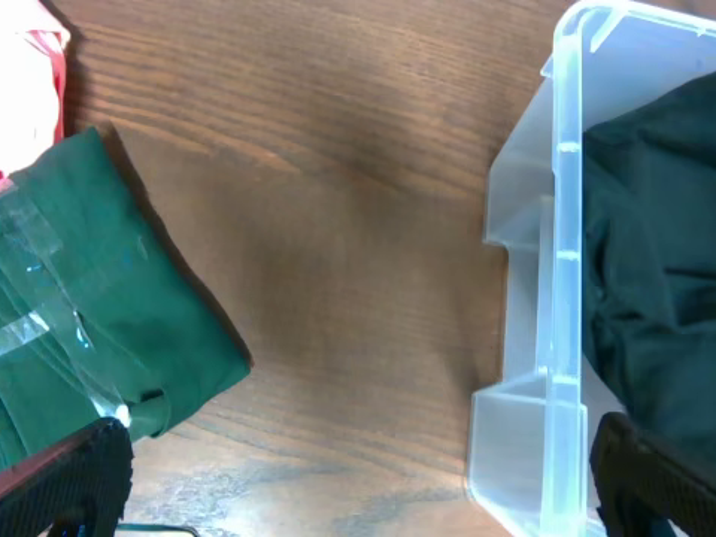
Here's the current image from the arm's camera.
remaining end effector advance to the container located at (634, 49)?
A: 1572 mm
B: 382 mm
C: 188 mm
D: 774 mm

C

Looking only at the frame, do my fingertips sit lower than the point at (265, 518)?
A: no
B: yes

A

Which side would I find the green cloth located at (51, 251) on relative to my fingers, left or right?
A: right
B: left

B

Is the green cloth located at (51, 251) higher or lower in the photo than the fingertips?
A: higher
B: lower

A

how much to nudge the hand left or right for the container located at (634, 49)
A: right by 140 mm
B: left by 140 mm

A

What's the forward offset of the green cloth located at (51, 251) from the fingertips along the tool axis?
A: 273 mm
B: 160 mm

B

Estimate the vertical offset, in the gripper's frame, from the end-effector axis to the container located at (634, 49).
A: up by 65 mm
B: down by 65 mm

A

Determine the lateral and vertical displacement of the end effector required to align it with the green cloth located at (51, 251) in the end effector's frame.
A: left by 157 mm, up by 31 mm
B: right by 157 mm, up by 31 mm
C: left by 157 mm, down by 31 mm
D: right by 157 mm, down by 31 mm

C

